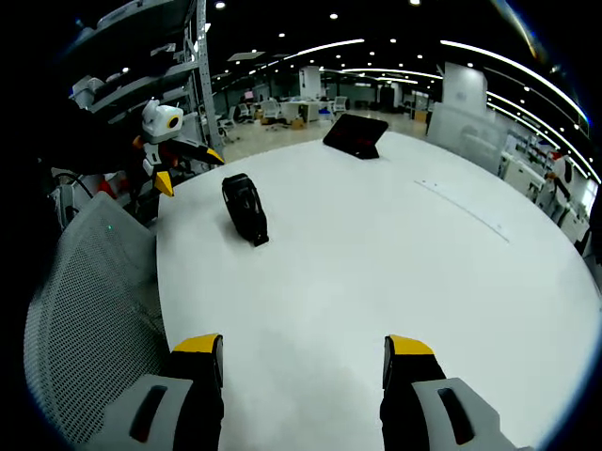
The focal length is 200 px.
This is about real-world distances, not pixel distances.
A straight line from the spot at pixel (250,391) to the spot at pixel (273,398) would be 2 centimeters long.
As the crow flies, the spot at pixel (449,253) to the spot at pixel (143,291) is 47 centimeters.
The spot at pixel (186,257) lies at a distance from the spot at pixel (406,312) of about 31 centimeters.
Relative to the camera, the spot at pixel (250,391) sits at a depth of 14 centimeters.
